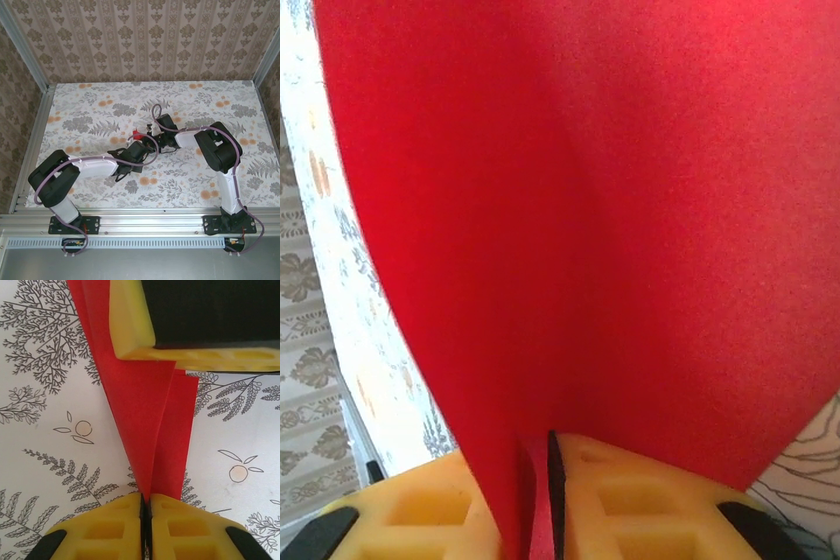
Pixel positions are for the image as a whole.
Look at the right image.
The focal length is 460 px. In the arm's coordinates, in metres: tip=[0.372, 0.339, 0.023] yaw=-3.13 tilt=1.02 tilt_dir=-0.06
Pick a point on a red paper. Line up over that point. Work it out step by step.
Red paper: pixel (622, 211)
Where the gripper would land: (569, 438)
Offset right in the picture ≈ 0.012 m
Offset up in the picture ≈ 0.051 m
Picture right, in the arm's axes = (cos(yaw), sin(yaw)) = (cos(-3.13), sin(-3.13)) = (-1.000, -0.012)
Picture up, in the arm's axes = (-sin(yaw), cos(yaw)) = (0.012, -1.000)
Move = offset right × picture right + offset up × picture up = 0.012 × (-1.000, -0.012) + 0.051 × (0.012, -1.000) = (-0.011, -0.051) m
New position = tip + move = (0.372, 0.339) + (-0.011, -0.051) = (0.361, 0.288) m
Length of the move = √((-0.011)² + (-0.051)²) = 0.052 m
Lined up before the move (within 0.02 m)? 0.052 ≥ 0.02, so no
